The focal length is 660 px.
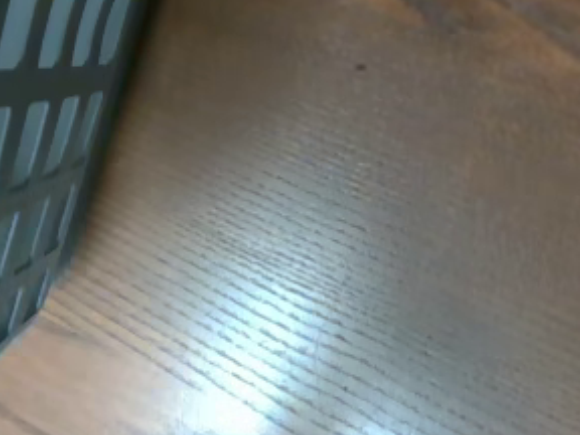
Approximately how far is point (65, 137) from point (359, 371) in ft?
0.513

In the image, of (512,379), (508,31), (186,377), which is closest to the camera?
(508,31)

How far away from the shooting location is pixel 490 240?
0.866ft

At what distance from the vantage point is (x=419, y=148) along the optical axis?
26.3 cm

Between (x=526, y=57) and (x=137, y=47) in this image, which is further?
(x=137, y=47)

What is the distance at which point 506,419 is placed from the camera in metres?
0.276

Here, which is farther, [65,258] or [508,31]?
[65,258]

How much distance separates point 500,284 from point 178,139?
14.4 centimetres

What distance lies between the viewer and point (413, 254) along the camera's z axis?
270 mm

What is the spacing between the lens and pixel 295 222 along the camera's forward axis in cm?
27.7

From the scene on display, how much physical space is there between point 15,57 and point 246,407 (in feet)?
0.631

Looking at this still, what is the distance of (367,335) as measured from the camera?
0.280m

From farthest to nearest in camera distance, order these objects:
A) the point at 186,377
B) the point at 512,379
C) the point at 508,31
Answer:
the point at 186,377
the point at 512,379
the point at 508,31

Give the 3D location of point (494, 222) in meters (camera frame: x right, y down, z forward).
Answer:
(0.078, 0.003, 0.263)

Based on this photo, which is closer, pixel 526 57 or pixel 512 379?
pixel 526 57

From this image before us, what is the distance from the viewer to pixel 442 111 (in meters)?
0.259

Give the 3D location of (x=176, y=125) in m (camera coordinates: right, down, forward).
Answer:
(-0.049, -0.039, 0.279)

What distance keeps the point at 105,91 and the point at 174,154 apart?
50 mm

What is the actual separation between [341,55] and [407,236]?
76 millimetres

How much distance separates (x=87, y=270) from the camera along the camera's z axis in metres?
0.300

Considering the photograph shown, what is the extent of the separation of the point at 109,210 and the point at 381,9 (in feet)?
0.466

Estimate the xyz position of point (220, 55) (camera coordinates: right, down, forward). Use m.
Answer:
(-0.029, -0.065, 0.270)

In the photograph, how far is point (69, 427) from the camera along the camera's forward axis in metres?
0.318
